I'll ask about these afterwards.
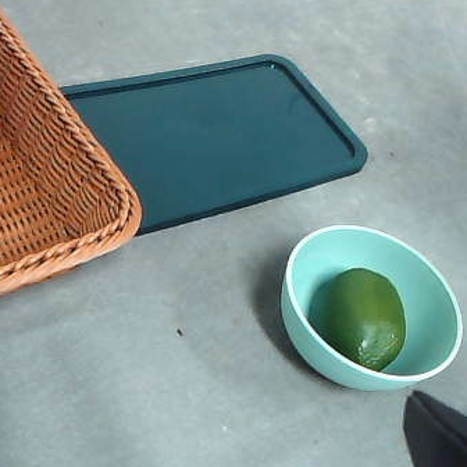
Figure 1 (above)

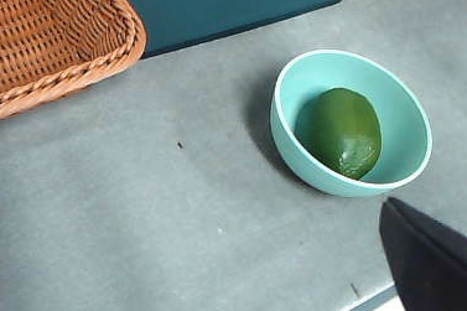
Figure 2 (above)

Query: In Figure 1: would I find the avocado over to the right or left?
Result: Right
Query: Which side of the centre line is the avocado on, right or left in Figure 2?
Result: Right
